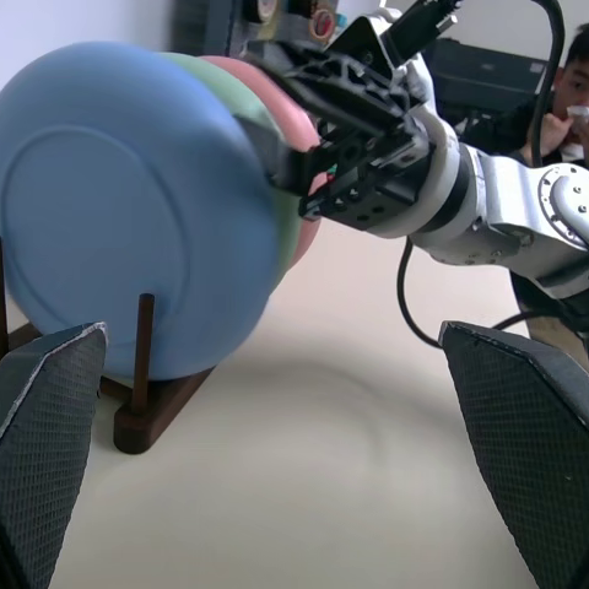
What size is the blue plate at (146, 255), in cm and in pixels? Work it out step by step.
True size: about 17.3 cm
Edges: (55, 52), (198, 371)
Size in the image = sqrt((198 - 55)^2 + (371 - 52)^2) = 350 px
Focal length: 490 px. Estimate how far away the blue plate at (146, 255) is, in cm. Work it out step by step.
Distance from the camera = focal length * true size / size in the image = 490 * 17.3 / 350 = 24.2 cm
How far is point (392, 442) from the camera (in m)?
0.318
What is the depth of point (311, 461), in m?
0.292
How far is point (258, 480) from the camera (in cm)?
27.3
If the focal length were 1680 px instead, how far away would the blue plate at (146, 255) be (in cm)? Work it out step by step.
Distance from the camera = focal length * true size / size in the image = 1680 * 17.3 / 350 = 83.0 cm
